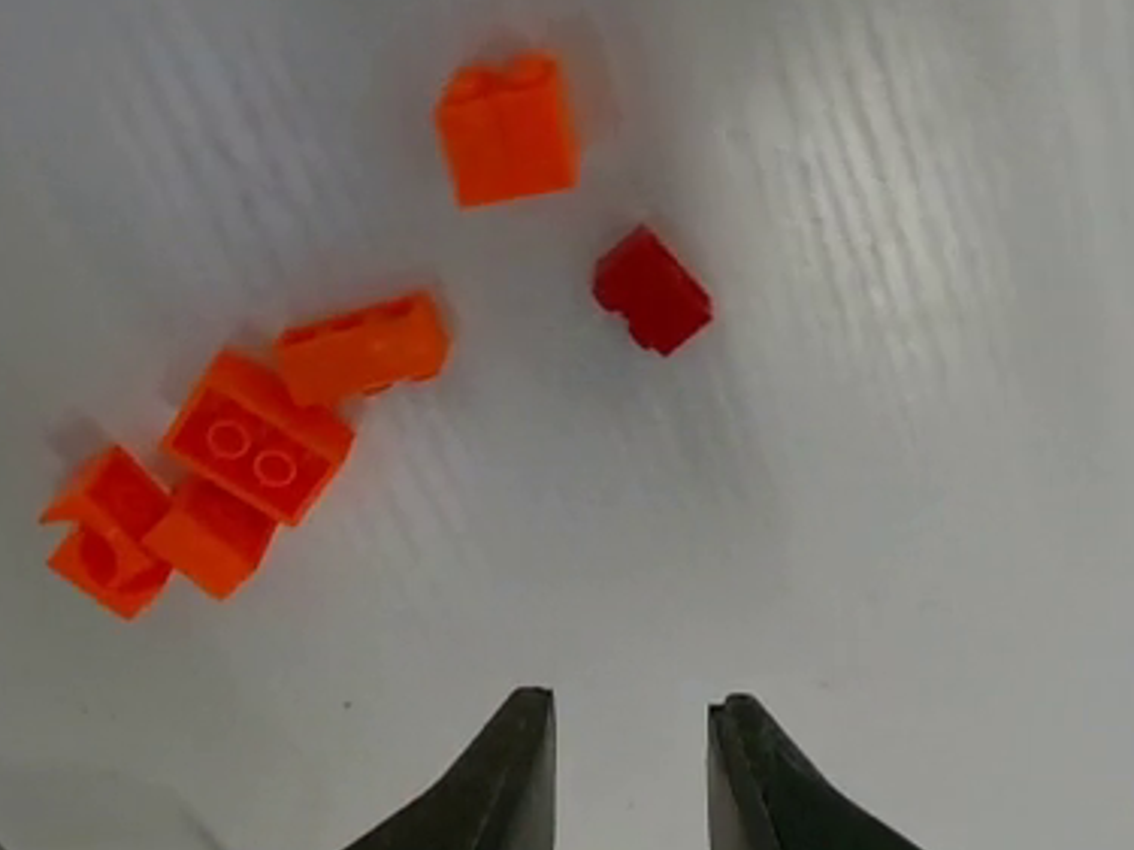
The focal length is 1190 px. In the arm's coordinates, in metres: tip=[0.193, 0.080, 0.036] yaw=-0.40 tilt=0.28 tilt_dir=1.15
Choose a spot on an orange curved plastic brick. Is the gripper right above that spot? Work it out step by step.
Orange curved plastic brick: pixel (358, 352)
Spot straight below the gripper: (629, 493)
Offset right in the picture ≈ -0.039 m
Offset up in the picture ≈ 0.028 m
Picture right, in the arm's axes = (cos(yaw), sin(yaw)) = (cos(-0.40), sin(-0.40)) = (0.921, -0.389)
Picture up, in the arm's axes = (-sin(yaw), cos(yaw)) = (0.389, 0.921)
Move = offset right · picture right + offset up · picture up = -0.039 · (0.921, -0.389) + 0.028 · (0.389, 0.921) = (-0.025, 0.041) m
Goal = tip + move = (0.193, 0.080) + (-0.025, 0.041) = (0.168, 0.121) m
Length of the move = √((-0.025)² + 0.041²) = 0.048 m
Lined up (within 0.02 m)? 0.048 ≥ 0.02, so no
